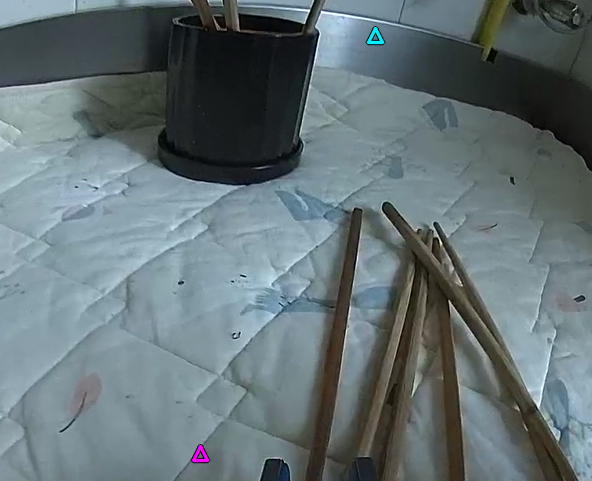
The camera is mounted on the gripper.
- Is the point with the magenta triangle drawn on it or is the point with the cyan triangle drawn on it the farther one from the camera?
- The point with the cyan triangle drawn on it
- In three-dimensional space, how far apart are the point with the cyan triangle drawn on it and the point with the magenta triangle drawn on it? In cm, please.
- 43.1 cm
